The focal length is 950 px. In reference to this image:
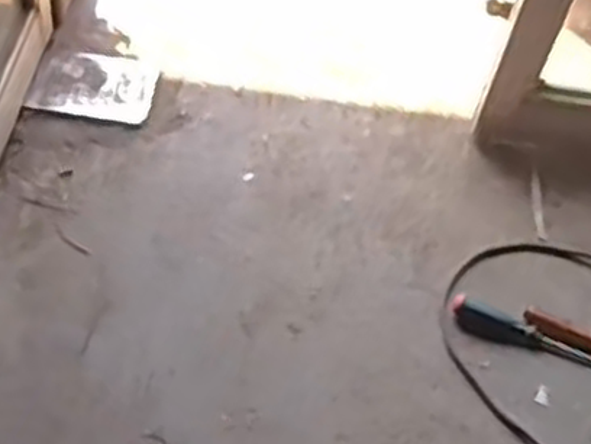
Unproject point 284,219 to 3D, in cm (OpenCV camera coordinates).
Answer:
(-1.8, -0.2, 136.1)

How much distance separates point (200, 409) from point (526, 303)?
0.459 meters

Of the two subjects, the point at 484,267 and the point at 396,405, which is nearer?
the point at 396,405

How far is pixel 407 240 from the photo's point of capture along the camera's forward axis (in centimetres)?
136.3

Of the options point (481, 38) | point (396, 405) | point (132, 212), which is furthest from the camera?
point (481, 38)

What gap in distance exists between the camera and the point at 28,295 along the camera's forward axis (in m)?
1.235

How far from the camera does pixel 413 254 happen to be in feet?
4.420

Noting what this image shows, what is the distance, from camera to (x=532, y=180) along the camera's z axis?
1456 mm

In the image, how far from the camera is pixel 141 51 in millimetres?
1553

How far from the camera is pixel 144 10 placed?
1625 mm

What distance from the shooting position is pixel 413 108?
1.530m

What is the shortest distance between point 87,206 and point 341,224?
14.20 inches

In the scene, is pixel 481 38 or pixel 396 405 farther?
pixel 481 38

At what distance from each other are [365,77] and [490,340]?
1.673 ft

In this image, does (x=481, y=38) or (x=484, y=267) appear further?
(x=481, y=38)

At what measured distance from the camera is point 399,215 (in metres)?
1.390

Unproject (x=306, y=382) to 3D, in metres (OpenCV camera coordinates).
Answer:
(0.011, 0.203, 1.204)

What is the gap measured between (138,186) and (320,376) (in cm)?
39.7

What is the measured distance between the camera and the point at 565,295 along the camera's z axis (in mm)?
1327

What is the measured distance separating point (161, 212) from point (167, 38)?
0.378 meters

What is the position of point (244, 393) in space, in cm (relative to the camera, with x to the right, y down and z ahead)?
(-6.6, 21.4, 117.7)

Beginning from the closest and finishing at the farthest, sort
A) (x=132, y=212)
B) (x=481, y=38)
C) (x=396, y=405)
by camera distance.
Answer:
(x=396, y=405), (x=132, y=212), (x=481, y=38)

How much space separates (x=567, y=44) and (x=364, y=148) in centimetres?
31.1
